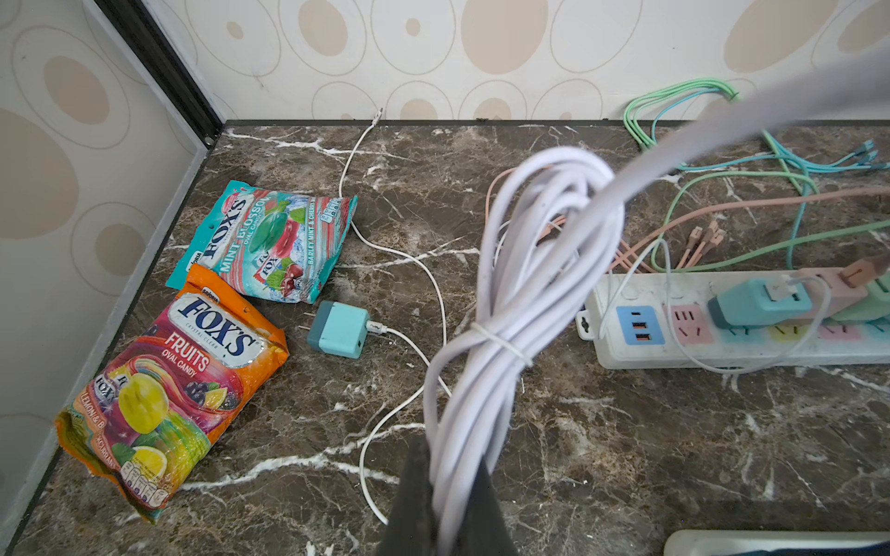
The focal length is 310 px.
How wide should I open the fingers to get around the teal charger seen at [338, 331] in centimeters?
4.9 centimeters
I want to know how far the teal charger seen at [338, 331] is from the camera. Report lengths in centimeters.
27.6 centimeters
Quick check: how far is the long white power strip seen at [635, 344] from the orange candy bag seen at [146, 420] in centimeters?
40.0 centimeters
